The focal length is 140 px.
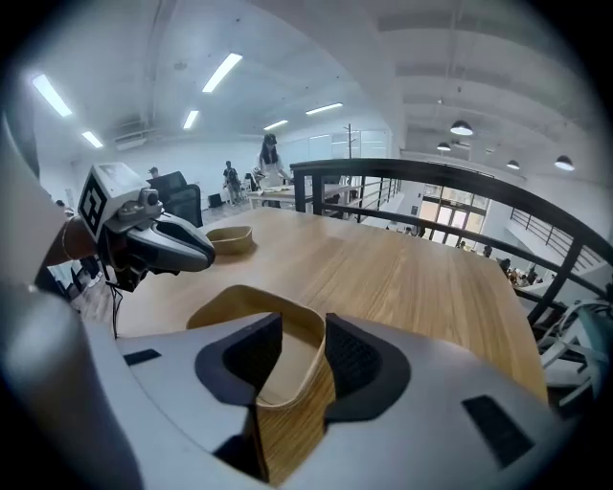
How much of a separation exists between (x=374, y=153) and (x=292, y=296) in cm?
543.1

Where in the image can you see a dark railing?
[460, 177]

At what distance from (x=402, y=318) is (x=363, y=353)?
0.200 m

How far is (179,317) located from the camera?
0.697ft

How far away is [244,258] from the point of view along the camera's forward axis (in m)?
0.386

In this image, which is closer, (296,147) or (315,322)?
(315,322)

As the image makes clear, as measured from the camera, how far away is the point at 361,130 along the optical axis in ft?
12.890

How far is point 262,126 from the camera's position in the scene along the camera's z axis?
4942 mm

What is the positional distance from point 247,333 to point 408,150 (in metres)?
7.417

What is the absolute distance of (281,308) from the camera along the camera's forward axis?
201mm

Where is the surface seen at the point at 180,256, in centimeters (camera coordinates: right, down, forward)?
(-13.9, 1.5, 13.1)

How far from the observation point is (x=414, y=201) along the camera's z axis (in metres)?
5.613

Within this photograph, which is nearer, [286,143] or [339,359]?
[339,359]

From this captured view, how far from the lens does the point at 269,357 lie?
0.080 metres

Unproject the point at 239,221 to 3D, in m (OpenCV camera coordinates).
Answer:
(-0.328, -0.107, 0.690)

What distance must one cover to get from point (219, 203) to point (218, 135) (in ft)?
8.336

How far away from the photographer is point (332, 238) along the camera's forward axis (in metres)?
0.467

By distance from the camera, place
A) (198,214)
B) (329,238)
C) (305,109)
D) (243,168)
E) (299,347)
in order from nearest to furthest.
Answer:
(299,347) → (329,238) → (198,214) → (305,109) → (243,168)
